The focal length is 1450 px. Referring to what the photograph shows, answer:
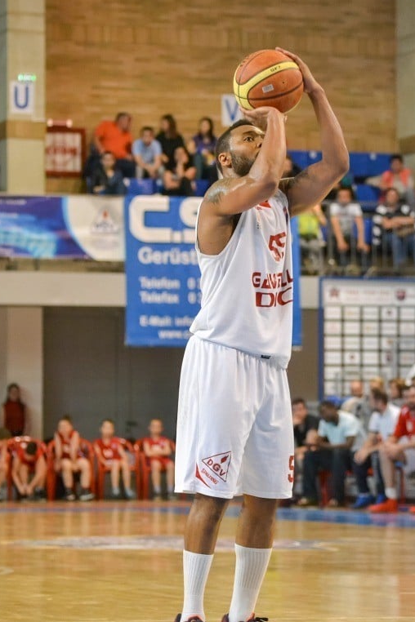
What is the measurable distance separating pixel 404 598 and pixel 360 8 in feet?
65.0

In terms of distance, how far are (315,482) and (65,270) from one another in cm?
528

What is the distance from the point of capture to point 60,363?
2422 centimetres

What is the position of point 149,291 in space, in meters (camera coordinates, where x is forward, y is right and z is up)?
(18.18, -0.73, 0.25)

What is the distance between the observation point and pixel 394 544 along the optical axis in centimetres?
1157

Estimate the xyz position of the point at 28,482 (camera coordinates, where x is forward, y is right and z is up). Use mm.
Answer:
(20159, -2480, -2379)

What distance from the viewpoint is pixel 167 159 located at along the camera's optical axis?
2206 centimetres

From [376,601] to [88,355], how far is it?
679 inches

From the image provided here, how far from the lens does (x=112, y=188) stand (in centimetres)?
2114

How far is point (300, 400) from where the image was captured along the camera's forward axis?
18742 millimetres

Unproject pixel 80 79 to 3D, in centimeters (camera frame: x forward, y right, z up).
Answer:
(2453, -214, 390)

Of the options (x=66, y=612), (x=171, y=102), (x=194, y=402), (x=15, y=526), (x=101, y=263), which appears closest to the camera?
(x=194, y=402)

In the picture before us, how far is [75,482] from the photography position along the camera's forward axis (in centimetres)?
1981

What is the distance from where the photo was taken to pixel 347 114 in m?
25.9

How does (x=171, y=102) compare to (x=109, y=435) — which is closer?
(x=109, y=435)

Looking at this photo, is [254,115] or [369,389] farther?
[369,389]

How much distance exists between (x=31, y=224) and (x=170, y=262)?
7.46 ft

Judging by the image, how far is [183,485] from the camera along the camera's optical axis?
5617 millimetres

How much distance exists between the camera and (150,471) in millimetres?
20469

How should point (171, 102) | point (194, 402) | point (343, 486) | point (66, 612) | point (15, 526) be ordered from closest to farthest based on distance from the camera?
1. point (194, 402)
2. point (66, 612)
3. point (15, 526)
4. point (343, 486)
5. point (171, 102)

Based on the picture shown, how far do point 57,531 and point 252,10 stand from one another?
14.6 metres

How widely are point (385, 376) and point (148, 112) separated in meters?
7.29

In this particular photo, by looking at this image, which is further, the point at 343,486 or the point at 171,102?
the point at 171,102
